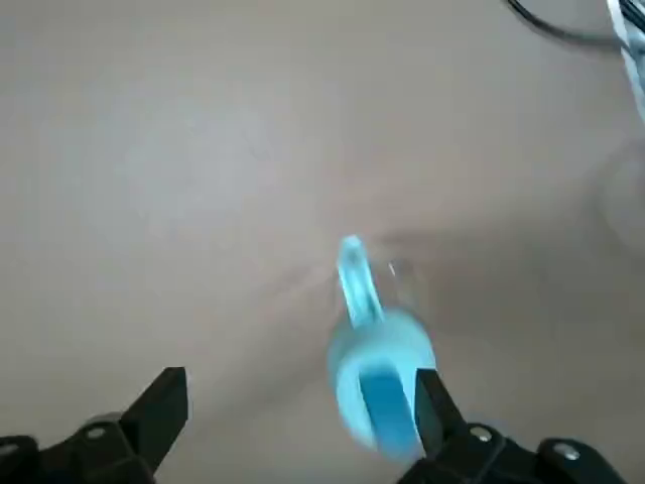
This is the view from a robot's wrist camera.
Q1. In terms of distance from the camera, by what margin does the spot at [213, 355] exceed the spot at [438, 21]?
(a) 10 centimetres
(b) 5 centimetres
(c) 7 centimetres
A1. c

